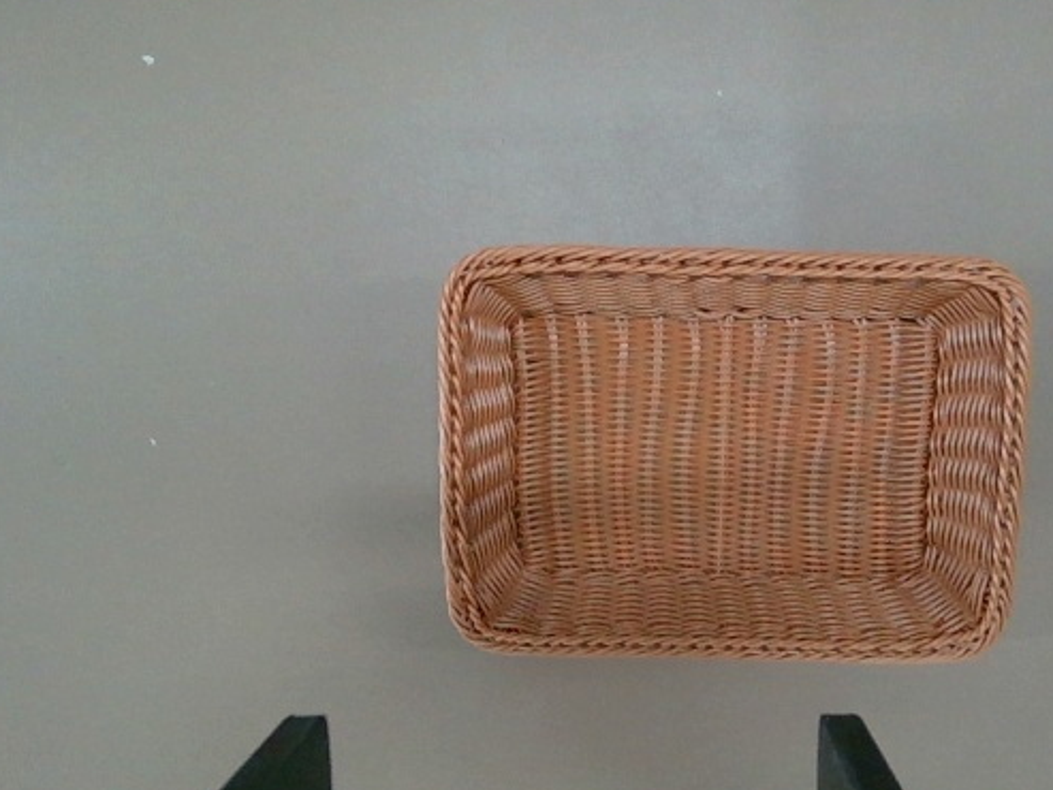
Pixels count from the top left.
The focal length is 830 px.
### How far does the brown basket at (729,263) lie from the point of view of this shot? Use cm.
I'd estimate 46.3 centimeters.

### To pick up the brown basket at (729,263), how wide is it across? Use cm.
Best guess: 23.8 centimeters.

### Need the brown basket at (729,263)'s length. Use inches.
13.4 inches or so.

